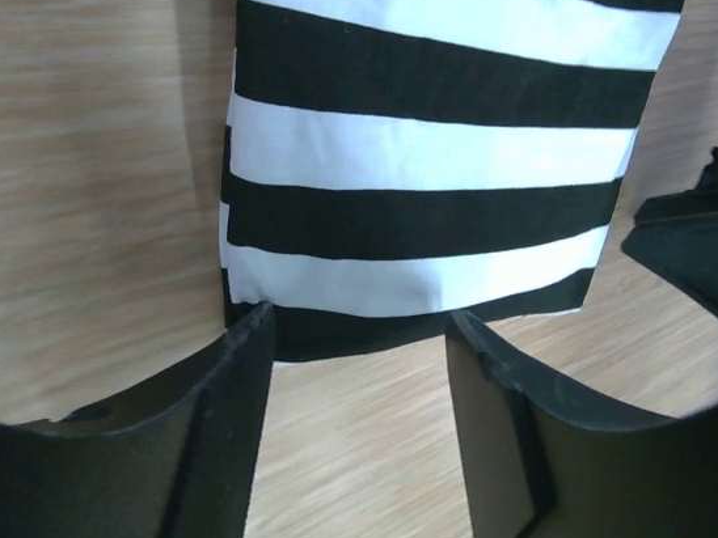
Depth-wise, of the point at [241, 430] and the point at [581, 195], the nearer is the point at [241, 430].
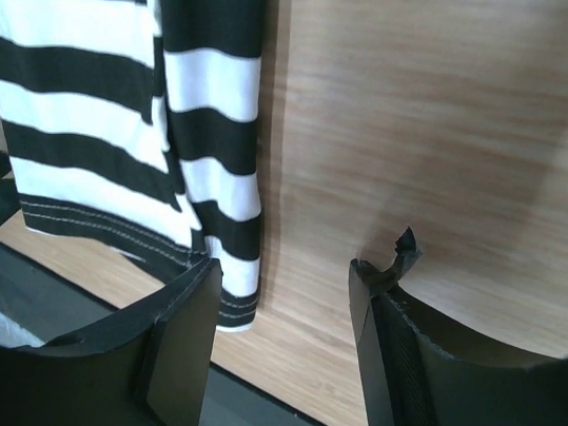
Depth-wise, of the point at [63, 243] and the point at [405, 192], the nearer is the point at [405, 192].
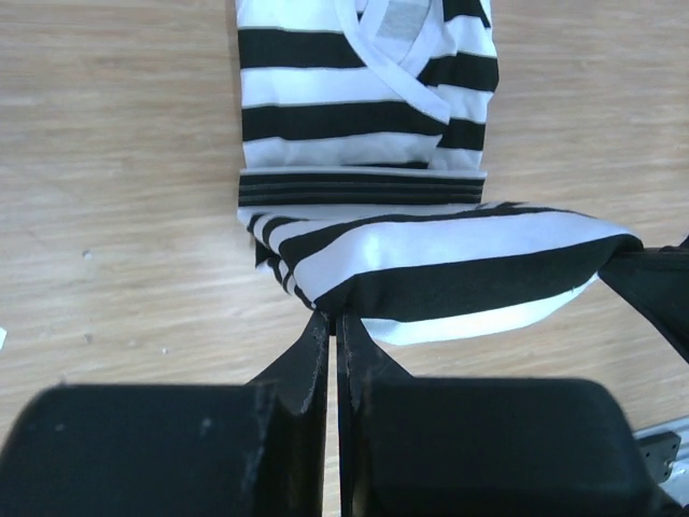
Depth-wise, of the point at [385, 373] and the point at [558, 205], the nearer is the point at [385, 373].
